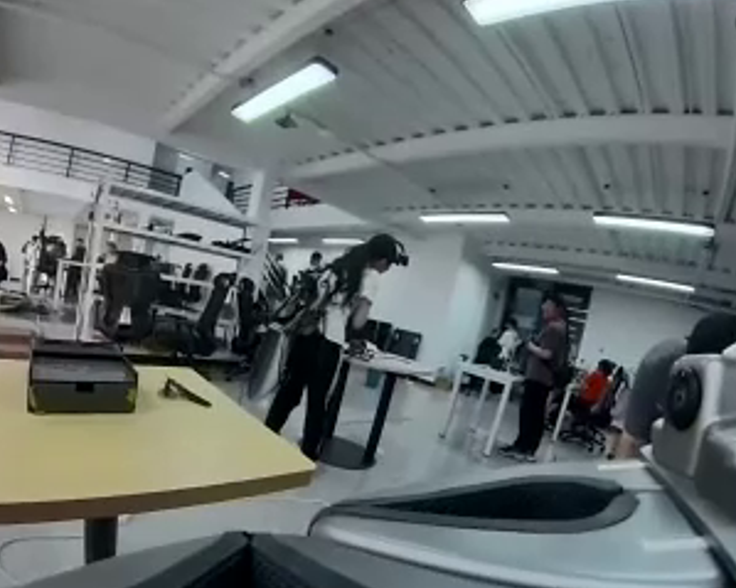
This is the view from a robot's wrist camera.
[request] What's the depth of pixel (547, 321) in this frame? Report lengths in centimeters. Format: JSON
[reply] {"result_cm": 2123.2}
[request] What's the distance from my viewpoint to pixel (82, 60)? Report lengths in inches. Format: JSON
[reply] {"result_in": 506.2}
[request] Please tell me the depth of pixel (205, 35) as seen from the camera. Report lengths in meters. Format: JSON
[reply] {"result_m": 13.164}
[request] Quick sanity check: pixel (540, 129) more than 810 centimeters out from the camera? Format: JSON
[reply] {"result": true}
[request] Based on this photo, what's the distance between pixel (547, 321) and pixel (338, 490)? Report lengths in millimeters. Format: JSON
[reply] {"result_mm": 15536}
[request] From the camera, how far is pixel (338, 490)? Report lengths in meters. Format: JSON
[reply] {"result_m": 11.409}
